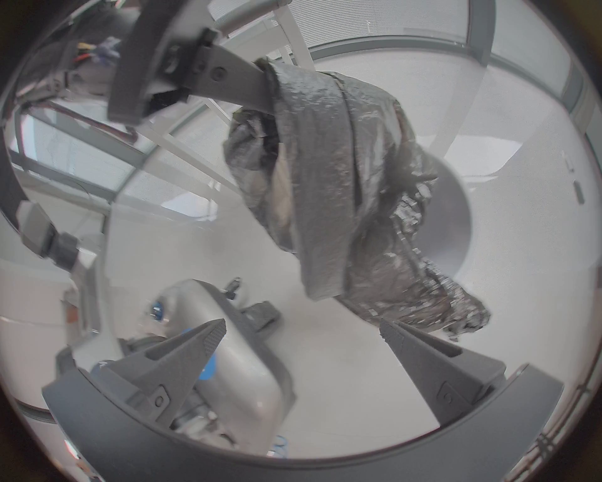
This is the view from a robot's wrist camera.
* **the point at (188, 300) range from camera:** 27.8 centimetres
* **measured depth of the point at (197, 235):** 63.8 centimetres
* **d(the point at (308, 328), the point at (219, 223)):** 49.3 centimetres
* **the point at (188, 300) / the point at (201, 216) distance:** 49.4 centimetres
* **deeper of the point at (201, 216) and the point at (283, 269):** The point at (201, 216)
